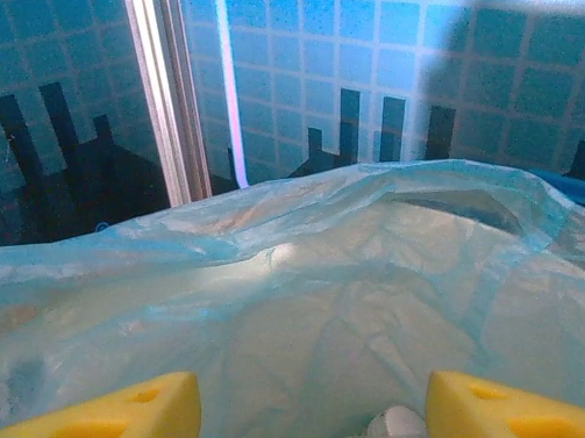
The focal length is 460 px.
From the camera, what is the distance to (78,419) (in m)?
0.071

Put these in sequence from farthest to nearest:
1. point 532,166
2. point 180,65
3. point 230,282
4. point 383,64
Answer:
point 180,65 → point 383,64 → point 532,166 → point 230,282

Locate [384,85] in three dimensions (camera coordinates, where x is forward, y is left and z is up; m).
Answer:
(0.378, -0.077, 0.111)

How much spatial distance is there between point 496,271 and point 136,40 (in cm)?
44.2

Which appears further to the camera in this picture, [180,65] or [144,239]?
[180,65]

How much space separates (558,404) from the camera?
0.071 metres

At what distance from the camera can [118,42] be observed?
1.573ft

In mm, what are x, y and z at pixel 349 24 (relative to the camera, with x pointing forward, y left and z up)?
(373, -47, 159)

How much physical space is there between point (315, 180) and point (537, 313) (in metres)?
0.111

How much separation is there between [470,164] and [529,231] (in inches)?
1.52

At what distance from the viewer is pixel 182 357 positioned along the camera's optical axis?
0.221 metres

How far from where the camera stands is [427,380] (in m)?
0.246

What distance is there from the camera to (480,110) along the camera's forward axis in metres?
0.338

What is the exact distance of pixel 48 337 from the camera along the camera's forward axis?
173mm

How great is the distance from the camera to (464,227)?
0.210 meters

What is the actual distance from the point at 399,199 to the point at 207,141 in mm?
388

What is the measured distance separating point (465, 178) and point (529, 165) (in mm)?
166

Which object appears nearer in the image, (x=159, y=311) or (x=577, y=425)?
(x=577, y=425)

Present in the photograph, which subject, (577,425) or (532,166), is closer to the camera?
(577,425)

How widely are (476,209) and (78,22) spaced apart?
416mm

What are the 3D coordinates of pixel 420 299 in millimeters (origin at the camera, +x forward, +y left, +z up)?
(234, -66, -42)

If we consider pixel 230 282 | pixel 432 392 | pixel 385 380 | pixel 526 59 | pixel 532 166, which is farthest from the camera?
pixel 532 166

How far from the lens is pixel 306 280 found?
0.757 feet
